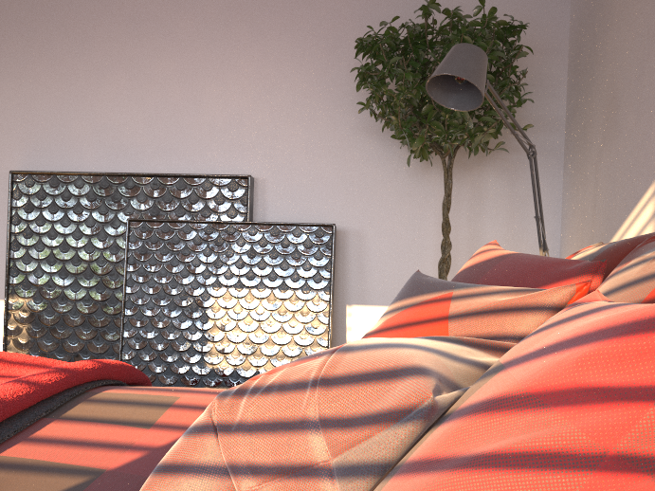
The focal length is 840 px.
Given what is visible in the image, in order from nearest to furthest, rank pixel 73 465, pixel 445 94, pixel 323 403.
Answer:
pixel 323 403, pixel 73 465, pixel 445 94

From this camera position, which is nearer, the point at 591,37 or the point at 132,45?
the point at 591,37

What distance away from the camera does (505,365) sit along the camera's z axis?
1065 mm

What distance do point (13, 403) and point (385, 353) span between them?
0.93 m

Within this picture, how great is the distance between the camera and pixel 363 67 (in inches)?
146

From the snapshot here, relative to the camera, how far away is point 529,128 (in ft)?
13.4

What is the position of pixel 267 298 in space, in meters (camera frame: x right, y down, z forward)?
(-0.29, 0.25, 3.99)

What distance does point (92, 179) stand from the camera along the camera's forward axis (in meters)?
4.18

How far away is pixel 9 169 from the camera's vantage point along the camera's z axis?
4.30 meters

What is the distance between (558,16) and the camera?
13.3 feet

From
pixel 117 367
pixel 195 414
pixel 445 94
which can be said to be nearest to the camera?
pixel 195 414

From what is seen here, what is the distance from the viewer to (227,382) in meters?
3.97

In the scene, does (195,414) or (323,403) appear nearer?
(323,403)

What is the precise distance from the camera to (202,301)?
4016 mm

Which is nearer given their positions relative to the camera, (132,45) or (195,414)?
(195,414)

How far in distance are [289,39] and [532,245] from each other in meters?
1.56

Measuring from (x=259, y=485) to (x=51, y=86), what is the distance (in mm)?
3500

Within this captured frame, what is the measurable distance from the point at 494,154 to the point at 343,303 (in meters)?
1.03

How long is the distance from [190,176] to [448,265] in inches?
52.9

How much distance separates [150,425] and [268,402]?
2.24 ft

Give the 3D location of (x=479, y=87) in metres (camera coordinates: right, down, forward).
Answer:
(0.48, -0.50, 2.69)

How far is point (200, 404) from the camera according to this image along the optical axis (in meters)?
2.08

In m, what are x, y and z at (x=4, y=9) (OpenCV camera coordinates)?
(-1.67, -1.22, 4.29)
